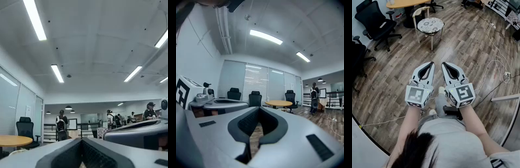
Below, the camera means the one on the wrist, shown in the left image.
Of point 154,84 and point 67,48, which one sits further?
point 154,84

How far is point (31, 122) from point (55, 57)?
2.657 m

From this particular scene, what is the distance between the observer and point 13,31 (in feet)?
6.244

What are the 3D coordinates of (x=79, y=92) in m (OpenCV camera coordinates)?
(-0.258, 0.442, 4.595)

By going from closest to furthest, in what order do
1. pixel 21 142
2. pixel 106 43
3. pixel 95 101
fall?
pixel 21 142 → pixel 106 43 → pixel 95 101

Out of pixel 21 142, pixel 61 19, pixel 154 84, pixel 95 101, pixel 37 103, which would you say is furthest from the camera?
pixel 154 84

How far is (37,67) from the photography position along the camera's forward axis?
360.3cm

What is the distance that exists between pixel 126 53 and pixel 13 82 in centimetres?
437.5

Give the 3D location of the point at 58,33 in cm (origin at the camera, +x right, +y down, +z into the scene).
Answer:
(-80.6, -169.0, 248.9)

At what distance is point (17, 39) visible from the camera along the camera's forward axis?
84.76 inches

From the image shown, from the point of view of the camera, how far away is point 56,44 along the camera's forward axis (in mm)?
2861

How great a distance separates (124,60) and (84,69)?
198.0cm

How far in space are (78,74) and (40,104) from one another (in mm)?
2742

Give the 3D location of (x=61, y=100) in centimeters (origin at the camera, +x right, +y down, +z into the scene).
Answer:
(-120.7, 89.9, 432.6)

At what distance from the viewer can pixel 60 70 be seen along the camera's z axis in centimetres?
411.5

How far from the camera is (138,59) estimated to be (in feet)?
11.739

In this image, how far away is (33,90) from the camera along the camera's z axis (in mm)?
3286

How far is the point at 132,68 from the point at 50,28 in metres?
4.184

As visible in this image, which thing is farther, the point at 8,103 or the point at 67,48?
the point at 67,48

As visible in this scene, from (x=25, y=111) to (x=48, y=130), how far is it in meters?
2.180

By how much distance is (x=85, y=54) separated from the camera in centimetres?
342.0

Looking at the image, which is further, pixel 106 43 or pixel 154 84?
pixel 154 84

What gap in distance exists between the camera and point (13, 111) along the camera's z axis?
1.860 meters
